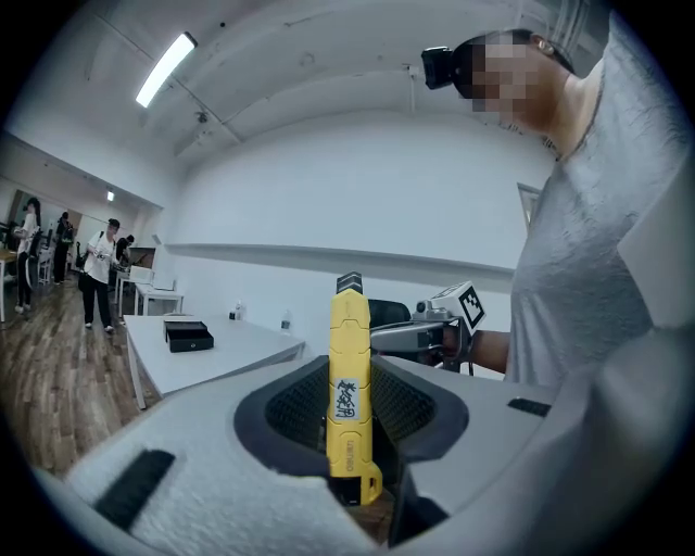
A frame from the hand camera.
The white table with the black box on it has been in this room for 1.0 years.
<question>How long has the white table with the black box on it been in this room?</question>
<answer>1.0 years</answer>
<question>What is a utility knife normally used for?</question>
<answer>It is used for cutting materials such as cardboard, paper or tape.</answer>
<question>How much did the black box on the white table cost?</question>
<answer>The photo can't tell that.</answer>
<question>I want to know how far the surface at (388, 240) is from the yellow utility knife @ (348, 403). Give it in centimetres. Reply in plain English.</question>
<answer>The distance is about 105.1 cm.</answer>
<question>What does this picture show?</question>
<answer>A gripper holds a yellow utility knife in a white room, with a person wearing a head-mounted device on the right, and tables and several people in the background.</answer>
<question>Between the surface at (376, 399) and the surface at (388, 240), which is at greater depth? Reply in plain English.</question>
<answer>The surface at (388, 240) sits farther back.</answer>
<question>So which is further, the yellow utility knife @ (348, 403) or the surface at (392, 177)? Reply in plain English.</question>
<answer>The surface at (392, 177) sits farther back.</answer>
